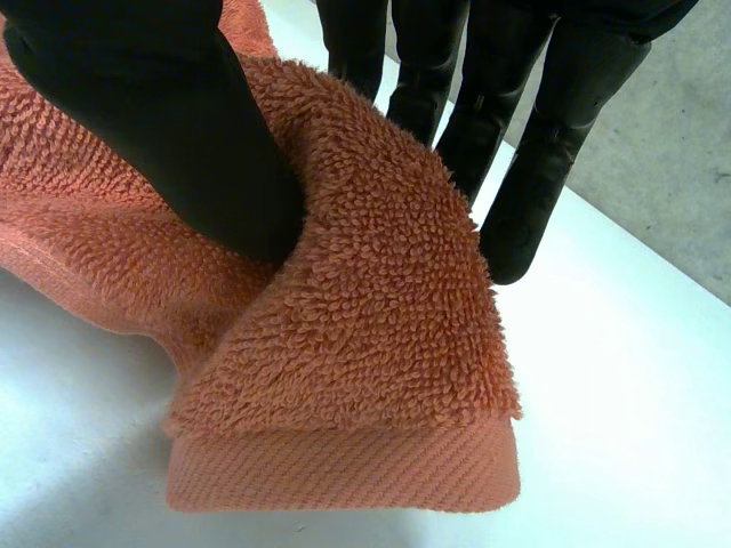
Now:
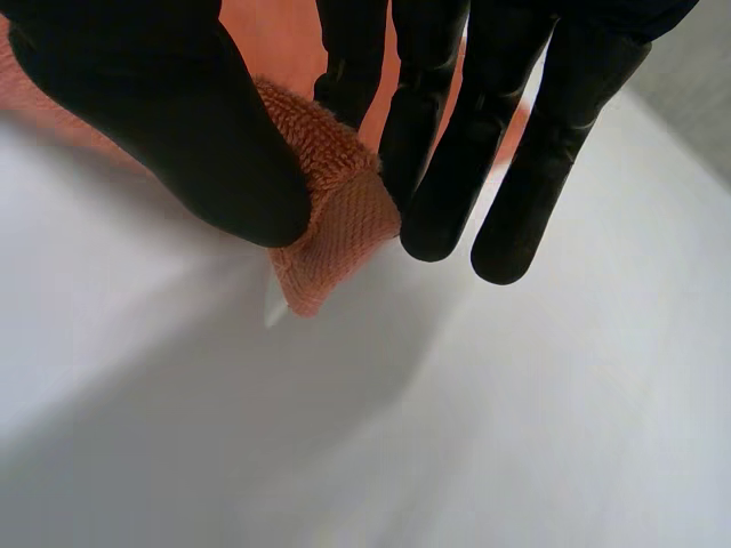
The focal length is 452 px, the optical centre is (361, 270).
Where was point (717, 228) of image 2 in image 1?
out of view
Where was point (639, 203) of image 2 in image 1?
[689, 362]
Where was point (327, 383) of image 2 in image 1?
out of view
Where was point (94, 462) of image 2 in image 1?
out of view
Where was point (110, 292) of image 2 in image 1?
out of view
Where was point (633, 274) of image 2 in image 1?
out of view
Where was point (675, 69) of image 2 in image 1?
[664, 207]
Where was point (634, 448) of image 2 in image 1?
out of view
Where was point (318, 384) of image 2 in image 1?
out of view
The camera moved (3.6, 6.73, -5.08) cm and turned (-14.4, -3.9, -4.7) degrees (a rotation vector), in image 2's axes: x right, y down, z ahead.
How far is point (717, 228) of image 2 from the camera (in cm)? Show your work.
Match in image 1: out of view, so can't triangulate
Estimated depth ≈ 45.5 cm
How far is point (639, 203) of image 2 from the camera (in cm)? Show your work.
Match in image 1: (689, 362)
Lens distortion: small
Corrected for the turn = (689, 362) rotated by (14.4, 3.9, 4.7) degrees = (724, 277)
Disparity in x = 724 - 639 = 85 px
Pixels from centre = 724 - 361 = 363 px
Depth = (focal length · move right - pixels from centre · move ahead) / disparity = (452 · 3.6 - 363 · (-5.08)) / 85 = (1627.2 - (-1844.04)) / 85 = 3471.24 / 85 = 40.8 cm
